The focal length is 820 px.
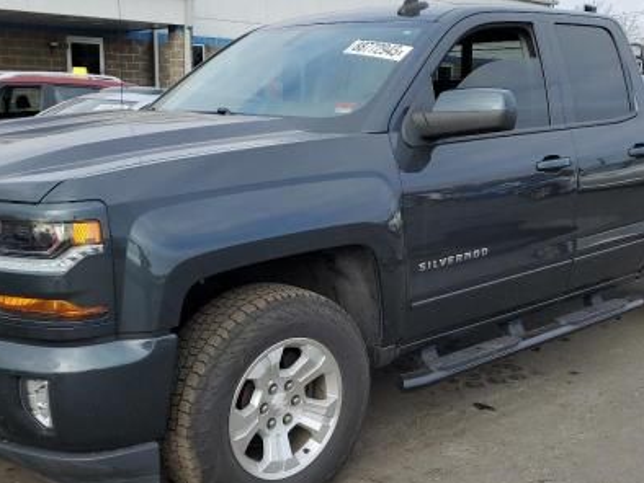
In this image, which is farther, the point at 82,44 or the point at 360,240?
the point at 82,44

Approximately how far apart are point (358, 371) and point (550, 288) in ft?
4.53

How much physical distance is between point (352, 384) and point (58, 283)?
122 centimetres

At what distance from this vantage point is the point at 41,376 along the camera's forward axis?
2.49m

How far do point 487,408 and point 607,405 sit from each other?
2.06 ft

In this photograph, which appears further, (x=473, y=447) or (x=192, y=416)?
(x=473, y=447)

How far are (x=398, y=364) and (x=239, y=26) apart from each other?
58.3 feet

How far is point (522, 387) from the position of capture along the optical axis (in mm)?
4432

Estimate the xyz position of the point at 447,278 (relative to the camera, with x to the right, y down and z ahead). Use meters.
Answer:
(0.53, 0.16, 3.49)

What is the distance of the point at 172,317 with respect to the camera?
2.64m

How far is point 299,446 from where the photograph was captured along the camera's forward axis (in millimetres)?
3174

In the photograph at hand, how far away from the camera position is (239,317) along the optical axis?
9.24ft

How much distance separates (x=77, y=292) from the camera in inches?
97.9

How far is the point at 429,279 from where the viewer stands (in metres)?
3.42

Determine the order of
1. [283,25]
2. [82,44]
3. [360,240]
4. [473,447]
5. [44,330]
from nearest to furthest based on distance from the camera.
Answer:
1. [44,330]
2. [360,240]
3. [473,447]
4. [283,25]
5. [82,44]

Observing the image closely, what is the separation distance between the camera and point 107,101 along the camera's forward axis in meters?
8.41

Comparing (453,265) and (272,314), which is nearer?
(272,314)

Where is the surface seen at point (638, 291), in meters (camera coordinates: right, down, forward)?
(2.54, 0.40, 6.56)

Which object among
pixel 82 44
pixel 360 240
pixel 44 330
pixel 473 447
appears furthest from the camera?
pixel 82 44

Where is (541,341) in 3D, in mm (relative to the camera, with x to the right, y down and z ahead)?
(1090, 499, 4051)

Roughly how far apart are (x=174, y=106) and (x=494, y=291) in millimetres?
1821

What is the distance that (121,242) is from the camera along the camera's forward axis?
253 centimetres

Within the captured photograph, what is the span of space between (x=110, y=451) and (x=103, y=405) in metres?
0.19
